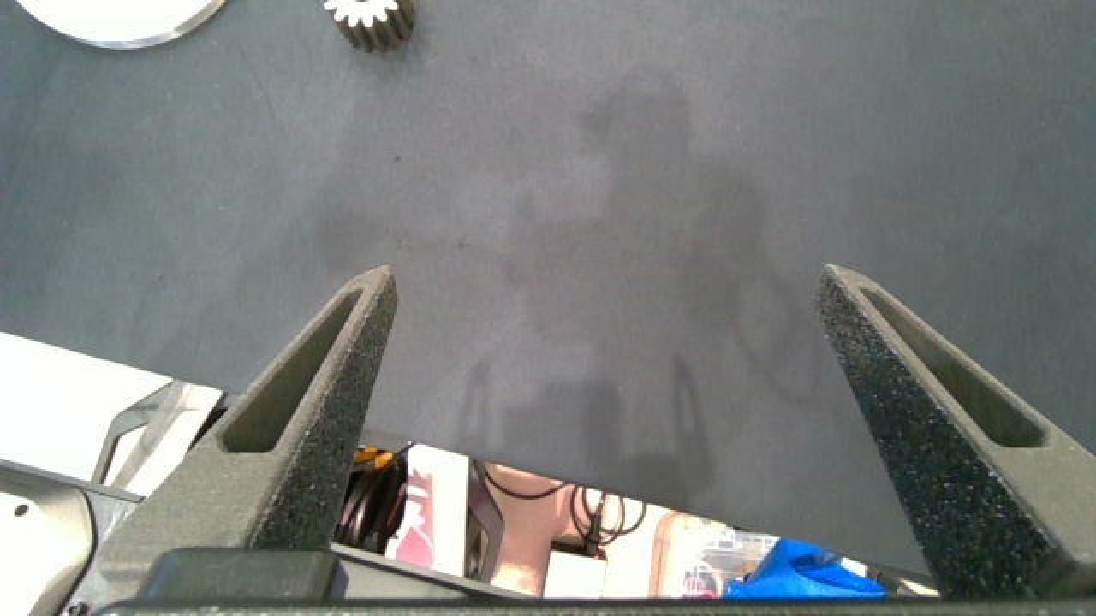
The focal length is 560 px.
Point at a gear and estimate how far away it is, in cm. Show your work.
Pixel: (374, 31)
Opposite edges: (338, 26), (413, 26)
Span in the image = 413 - 338 = 75 px
True span ≈ 3.8 cm
Distance from the camera = focal length * true span / span in the image = 560 * 3.8 / 75 = 28.4 cm
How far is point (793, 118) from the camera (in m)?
0.297
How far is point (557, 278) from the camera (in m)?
0.290
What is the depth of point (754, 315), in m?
0.287
